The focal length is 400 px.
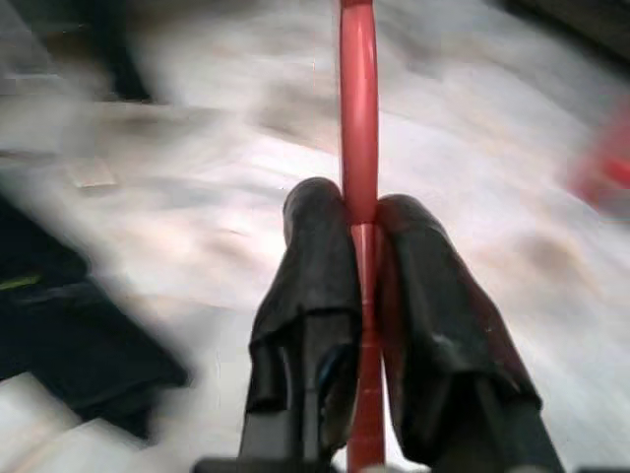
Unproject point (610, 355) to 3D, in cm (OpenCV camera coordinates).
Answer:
(58.1, 24.6, 78.7)

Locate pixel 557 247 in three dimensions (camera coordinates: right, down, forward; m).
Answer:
(0.542, 0.038, 0.896)

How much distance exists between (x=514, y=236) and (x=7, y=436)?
1.225m

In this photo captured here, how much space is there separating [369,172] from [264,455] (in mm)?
60

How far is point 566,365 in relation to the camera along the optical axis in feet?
2.586

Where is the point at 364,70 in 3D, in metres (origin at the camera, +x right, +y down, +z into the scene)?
(0.010, -0.035, 0.087)

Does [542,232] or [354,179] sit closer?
[354,179]

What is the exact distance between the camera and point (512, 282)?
0.871m

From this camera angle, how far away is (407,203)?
88 mm

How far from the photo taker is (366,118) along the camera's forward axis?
0.088 meters

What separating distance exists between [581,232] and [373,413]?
39.91 inches

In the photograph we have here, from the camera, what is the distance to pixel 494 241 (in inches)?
36.47

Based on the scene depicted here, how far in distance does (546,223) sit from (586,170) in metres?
0.190

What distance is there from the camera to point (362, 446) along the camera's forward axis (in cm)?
8.4

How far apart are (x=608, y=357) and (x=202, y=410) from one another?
825 mm

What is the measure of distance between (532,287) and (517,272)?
0.042m

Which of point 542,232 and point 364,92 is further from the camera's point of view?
point 542,232

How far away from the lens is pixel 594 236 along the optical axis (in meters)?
0.900

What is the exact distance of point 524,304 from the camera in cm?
84.6

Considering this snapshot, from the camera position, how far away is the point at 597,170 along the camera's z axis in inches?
38.63
